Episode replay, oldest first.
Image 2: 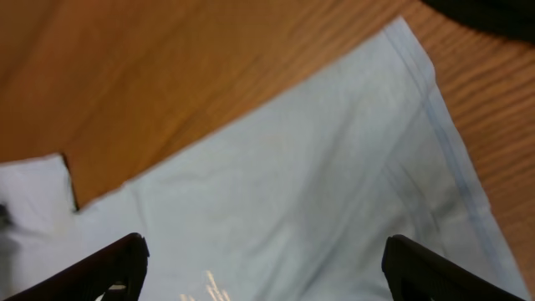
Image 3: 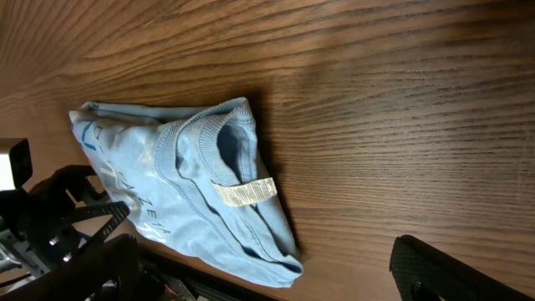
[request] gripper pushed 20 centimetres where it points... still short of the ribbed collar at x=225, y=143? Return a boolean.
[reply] False
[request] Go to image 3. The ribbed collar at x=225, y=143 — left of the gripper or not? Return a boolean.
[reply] True
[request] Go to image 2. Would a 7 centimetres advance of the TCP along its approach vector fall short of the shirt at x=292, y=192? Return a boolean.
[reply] True
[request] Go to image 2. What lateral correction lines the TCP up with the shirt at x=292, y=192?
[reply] Approximately 2.4 centimetres right.
